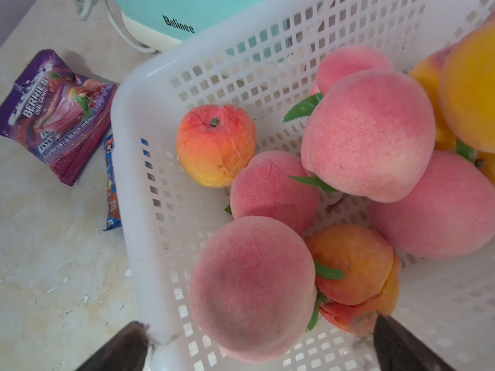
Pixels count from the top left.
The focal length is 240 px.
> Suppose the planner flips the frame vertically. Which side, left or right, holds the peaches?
right
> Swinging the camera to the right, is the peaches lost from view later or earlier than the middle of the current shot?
later
